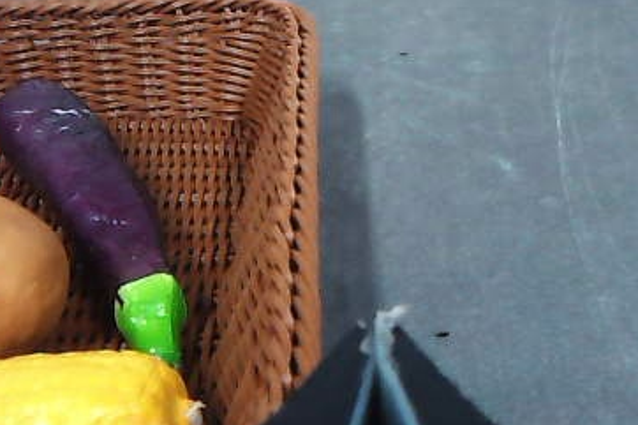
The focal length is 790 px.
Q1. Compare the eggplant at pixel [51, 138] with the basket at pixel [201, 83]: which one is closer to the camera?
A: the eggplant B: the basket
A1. A

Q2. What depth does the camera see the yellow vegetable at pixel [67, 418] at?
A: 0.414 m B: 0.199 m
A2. B

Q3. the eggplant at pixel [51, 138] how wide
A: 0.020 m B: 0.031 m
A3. B

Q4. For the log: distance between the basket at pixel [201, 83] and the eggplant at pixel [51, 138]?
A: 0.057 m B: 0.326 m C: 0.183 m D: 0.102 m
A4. D

